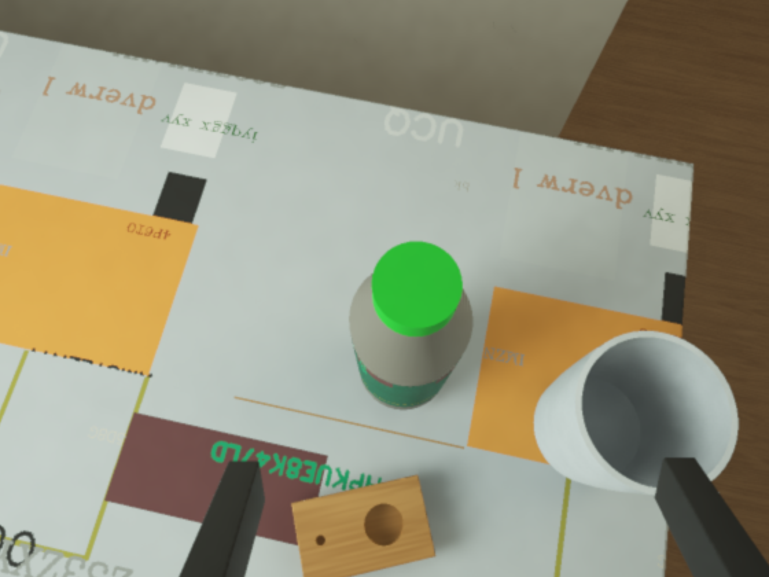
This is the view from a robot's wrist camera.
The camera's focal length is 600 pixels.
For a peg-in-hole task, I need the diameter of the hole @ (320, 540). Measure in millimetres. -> 5 mm
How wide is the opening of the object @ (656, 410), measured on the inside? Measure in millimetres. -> 62 mm
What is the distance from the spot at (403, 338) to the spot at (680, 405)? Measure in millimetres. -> 159 mm
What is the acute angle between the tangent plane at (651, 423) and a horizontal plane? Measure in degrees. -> 86°
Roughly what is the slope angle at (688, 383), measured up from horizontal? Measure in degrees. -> 89°
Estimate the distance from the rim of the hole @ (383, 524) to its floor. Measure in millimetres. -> 10 mm
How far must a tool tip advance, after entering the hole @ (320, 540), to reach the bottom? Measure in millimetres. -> 4 mm
